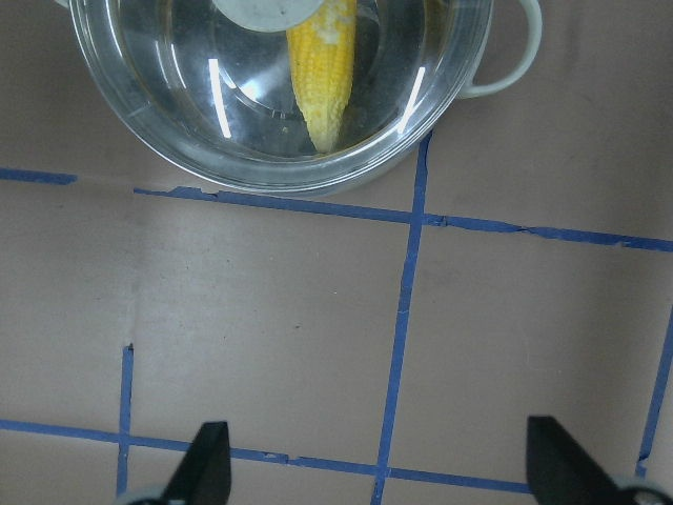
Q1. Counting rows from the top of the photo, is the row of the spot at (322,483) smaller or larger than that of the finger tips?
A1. The row number is larger for the spot at (322,483).

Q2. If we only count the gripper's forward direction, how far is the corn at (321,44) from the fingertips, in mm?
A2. The corn at (321,44): 179 mm.

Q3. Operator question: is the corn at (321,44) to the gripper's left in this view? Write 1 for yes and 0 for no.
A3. 1

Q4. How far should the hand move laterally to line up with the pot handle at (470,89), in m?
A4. About 0.067 m to the right.

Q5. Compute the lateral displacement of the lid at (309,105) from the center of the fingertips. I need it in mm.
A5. 32 mm to the left, approximately.

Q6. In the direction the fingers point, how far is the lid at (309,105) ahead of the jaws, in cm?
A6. Around 18.8 cm to go.

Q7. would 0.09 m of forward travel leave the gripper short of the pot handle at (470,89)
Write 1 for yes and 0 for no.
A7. 1

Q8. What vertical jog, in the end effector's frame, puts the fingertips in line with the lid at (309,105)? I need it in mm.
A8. You'd move 137 mm up.

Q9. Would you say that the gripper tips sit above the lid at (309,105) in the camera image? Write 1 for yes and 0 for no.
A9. 0.

